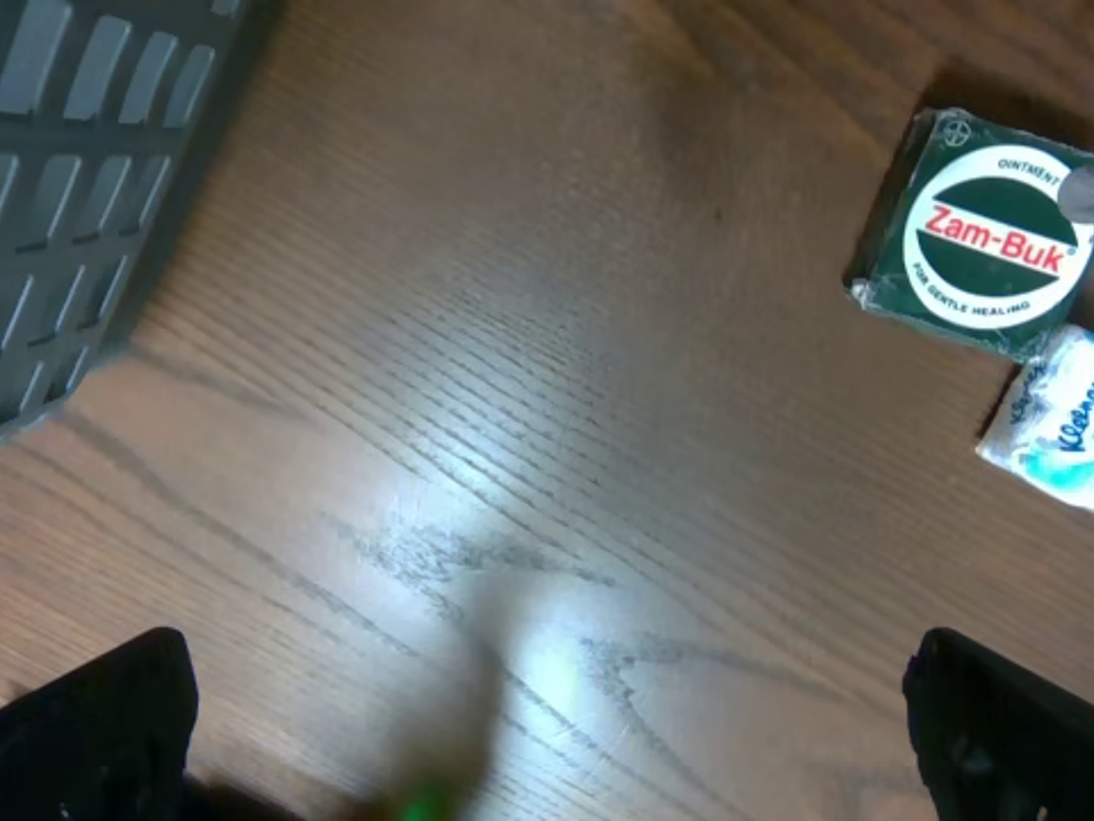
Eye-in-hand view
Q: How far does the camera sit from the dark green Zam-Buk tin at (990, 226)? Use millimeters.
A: 227
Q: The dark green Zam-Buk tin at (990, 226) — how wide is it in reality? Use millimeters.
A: 65
